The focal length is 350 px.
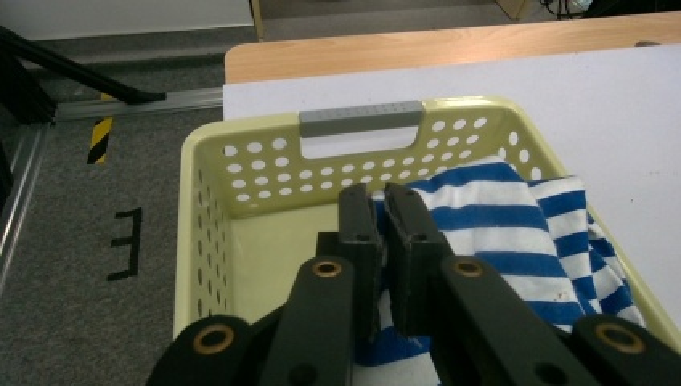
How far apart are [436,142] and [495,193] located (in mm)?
125

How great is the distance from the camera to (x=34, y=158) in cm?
100.6

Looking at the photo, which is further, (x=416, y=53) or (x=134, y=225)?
(x=134, y=225)

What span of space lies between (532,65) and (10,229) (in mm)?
1195

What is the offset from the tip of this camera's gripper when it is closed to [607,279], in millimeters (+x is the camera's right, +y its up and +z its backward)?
(89, -24, -14)

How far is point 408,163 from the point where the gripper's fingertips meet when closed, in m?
0.151

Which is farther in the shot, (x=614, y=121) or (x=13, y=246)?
(x=13, y=246)

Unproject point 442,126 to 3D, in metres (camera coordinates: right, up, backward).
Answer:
(0.068, 0.045, -0.234)

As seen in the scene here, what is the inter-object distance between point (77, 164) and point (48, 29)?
517 mm

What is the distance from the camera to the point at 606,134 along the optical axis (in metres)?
0.337

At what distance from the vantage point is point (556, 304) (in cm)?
9.8

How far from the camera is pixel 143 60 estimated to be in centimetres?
127.1

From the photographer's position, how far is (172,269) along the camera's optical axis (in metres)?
0.857

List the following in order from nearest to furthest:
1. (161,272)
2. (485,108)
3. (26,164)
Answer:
1. (485,108)
2. (161,272)
3. (26,164)

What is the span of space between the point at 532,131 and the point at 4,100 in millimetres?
1332

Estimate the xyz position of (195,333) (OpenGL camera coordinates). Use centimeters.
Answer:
(-2.4, -2.3, -5.8)

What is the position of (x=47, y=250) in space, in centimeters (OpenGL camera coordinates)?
(-73.7, -14.3, -86.8)

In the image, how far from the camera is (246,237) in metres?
0.252

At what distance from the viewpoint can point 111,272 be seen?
0.845m

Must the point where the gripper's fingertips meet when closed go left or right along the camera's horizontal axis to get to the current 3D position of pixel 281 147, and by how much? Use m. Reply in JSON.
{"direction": "left", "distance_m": 0.047}

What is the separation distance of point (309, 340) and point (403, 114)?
18.6cm

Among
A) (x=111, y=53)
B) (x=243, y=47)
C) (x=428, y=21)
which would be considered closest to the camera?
(x=243, y=47)

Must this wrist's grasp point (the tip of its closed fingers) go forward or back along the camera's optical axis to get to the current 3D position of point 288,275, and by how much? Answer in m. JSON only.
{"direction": "forward", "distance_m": 0.125}

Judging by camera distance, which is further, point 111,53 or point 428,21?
point 428,21

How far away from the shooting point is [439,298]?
0.073 metres

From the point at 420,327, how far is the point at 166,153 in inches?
44.22

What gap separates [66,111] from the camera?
1.108 metres
